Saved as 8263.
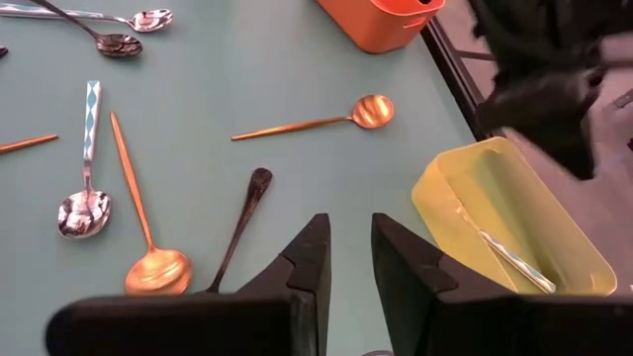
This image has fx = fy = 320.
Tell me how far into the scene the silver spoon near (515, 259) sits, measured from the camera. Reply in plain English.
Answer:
The silver spoon near (515, 259) lies at roughly 14 in from the camera.
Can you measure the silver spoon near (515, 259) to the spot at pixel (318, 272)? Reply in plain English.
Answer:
The estimated distance from the spot at pixel (318, 272) to the silver spoon near (515, 259) is 15 in.
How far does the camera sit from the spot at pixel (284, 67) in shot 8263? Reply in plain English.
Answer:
The distance from the camera to the spot at pixel (284, 67) in shot 8263 comes out to 17 in.
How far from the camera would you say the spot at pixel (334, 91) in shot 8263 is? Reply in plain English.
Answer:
From where the picture was taken, the spot at pixel (334, 91) in shot 8263 is about 17 in away.
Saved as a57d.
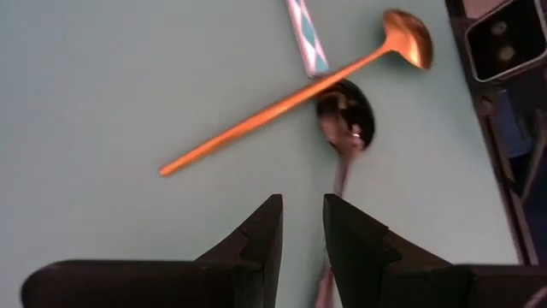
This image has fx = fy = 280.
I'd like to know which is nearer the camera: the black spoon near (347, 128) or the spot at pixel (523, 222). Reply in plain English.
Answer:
Looking at the black spoon near (347, 128) and the spot at pixel (523, 222), the camera sits closer to the black spoon near (347, 128).
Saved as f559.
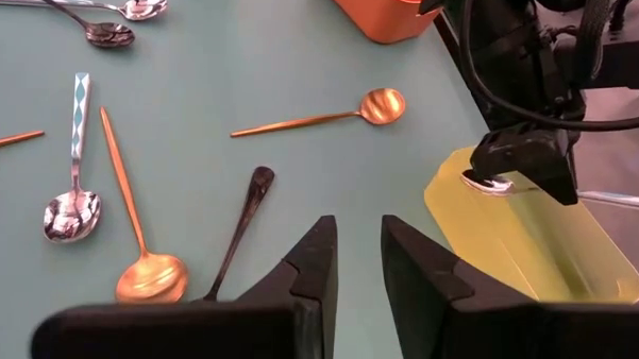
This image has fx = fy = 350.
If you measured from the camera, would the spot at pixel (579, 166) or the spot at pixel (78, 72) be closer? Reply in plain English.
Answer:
Of the spot at pixel (78, 72) and the spot at pixel (579, 166), the one nearer the lens is the spot at pixel (78, 72).
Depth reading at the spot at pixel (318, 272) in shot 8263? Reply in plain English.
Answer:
The distance between the lens and the spot at pixel (318, 272) in shot 8263 is 3 in.
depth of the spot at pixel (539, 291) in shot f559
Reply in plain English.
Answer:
The spot at pixel (539, 291) in shot f559 has a depth from the camera of 14 in.
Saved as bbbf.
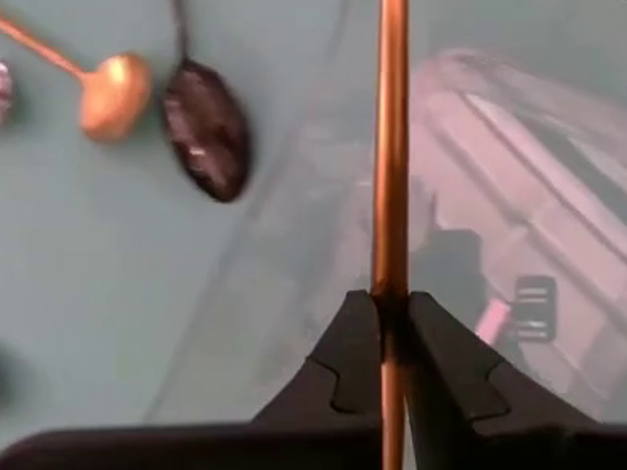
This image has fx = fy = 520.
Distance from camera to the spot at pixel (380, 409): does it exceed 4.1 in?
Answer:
no
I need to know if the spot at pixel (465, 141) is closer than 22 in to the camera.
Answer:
yes
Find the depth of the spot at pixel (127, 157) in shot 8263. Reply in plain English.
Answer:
The distance from the camera to the spot at pixel (127, 157) in shot 8263 is 12 in.
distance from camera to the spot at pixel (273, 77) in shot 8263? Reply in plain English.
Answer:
Seen from the camera, the spot at pixel (273, 77) in shot 8263 lies at a depth of 16 in.
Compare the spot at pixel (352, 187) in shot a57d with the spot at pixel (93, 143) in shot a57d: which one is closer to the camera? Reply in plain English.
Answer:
Comparing the spot at pixel (352, 187) in shot a57d with the spot at pixel (93, 143) in shot a57d, the nearer to the camera is the spot at pixel (93, 143) in shot a57d.
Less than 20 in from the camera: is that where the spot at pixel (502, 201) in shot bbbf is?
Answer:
yes
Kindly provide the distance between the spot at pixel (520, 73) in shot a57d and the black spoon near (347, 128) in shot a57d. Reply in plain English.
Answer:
Measured in 3D, the distance from the spot at pixel (520, 73) in shot a57d to the black spoon near (347, 128) in shot a57d is 5 in.
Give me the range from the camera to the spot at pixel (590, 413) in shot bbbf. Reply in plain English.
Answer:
The spot at pixel (590, 413) in shot bbbf is at a depth of 9 in.
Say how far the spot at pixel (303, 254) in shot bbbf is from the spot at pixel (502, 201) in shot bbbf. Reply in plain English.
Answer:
The actual distance between the spot at pixel (303, 254) in shot bbbf and the spot at pixel (502, 201) in shot bbbf is close to 4 in.
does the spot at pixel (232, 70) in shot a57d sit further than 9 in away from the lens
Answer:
no
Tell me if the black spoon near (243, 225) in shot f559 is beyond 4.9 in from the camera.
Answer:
yes
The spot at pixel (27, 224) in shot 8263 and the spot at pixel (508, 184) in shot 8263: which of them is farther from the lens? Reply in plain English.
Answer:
Between the spot at pixel (27, 224) in shot 8263 and the spot at pixel (508, 184) in shot 8263, the one lying at greater depth is the spot at pixel (508, 184) in shot 8263.
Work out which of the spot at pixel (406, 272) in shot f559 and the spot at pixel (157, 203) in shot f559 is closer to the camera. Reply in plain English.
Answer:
Of the spot at pixel (406, 272) in shot f559 and the spot at pixel (157, 203) in shot f559, the lower depth value goes to the spot at pixel (406, 272) in shot f559.
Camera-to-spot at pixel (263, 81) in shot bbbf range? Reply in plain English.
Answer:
The distance from the camera to the spot at pixel (263, 81) in shot bbbf is 10 in.
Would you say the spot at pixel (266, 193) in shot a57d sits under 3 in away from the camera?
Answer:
no
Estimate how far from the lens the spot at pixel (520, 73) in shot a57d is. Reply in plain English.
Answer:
In camera coordinates, the spot at pixel (520, 73) in shot a57d has a depth of 7 in.
